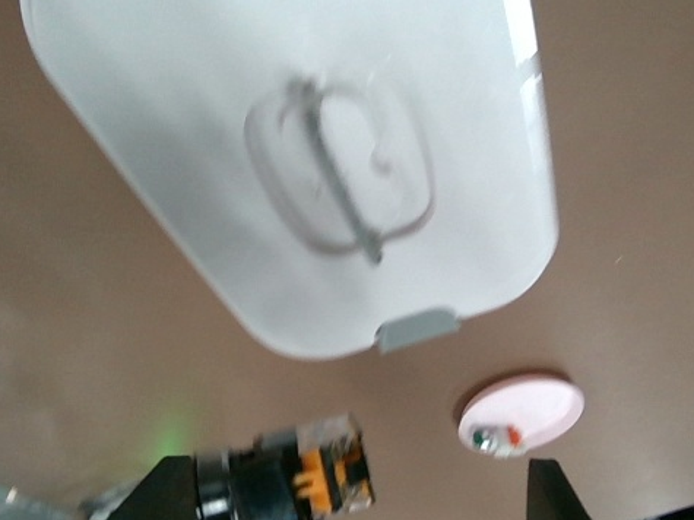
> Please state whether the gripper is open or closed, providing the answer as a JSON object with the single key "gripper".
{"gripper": "open"}
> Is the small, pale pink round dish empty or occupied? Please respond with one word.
Occupied
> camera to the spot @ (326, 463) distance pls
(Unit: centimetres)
~23.4 cm.
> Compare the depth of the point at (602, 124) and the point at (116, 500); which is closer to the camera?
The point at (602, 124).
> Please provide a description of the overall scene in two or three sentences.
A large white object with rounded corners and a grey tab on its edge lies on a brown surface, with a dark, loop-shaped form visible in its middle. A small, pale pink round dish and an object with black, orange and clear parts are nearby. Dark gripper fingers are visible at the bottom edge, and a faint green glow appears on the surface at the lower left.
